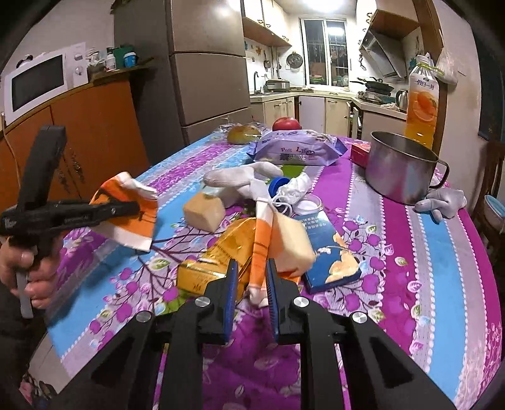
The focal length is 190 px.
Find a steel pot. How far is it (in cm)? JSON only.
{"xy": [400, 168], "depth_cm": 23.1}
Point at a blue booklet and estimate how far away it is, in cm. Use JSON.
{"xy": [335, 266], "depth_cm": 17.0}
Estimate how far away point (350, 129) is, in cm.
154.7
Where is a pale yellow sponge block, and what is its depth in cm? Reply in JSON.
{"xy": [204, 211], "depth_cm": 23.2}
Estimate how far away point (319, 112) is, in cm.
245.8
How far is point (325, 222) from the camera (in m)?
0.220
